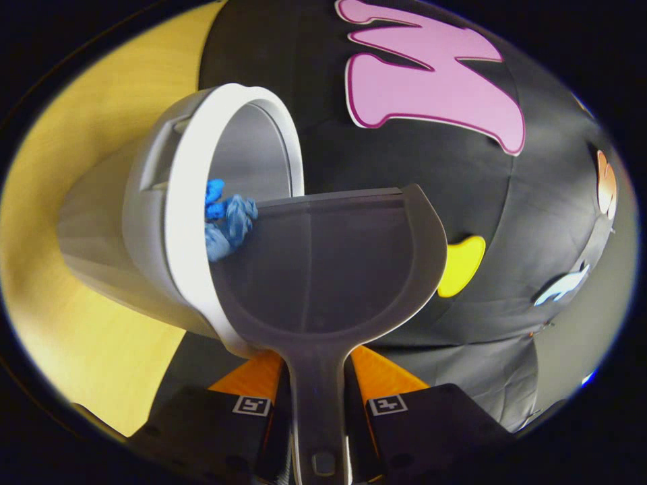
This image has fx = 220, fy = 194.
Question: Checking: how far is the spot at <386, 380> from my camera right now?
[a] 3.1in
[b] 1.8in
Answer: [a] 3.1in

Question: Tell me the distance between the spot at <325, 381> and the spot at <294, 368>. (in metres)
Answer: 0.019m

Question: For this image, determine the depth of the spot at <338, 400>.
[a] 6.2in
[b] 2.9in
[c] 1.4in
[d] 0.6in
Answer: [b] 2.9in

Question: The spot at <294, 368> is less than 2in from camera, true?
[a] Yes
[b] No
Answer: [b] No

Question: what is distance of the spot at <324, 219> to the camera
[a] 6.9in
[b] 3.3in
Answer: [a] 6.9in

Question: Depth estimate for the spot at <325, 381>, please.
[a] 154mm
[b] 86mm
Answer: [b] 86mm

